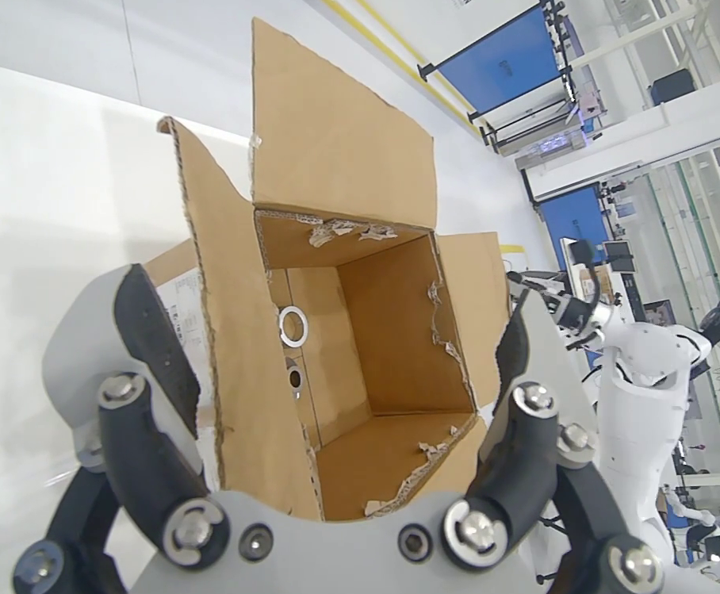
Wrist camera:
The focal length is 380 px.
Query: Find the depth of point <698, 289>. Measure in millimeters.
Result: 5075
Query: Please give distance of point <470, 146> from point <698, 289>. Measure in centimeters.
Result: 390
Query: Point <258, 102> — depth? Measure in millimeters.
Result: 231
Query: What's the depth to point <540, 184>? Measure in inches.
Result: 208
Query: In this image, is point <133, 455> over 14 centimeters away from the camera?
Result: No.
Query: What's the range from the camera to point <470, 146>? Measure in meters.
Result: 3.76
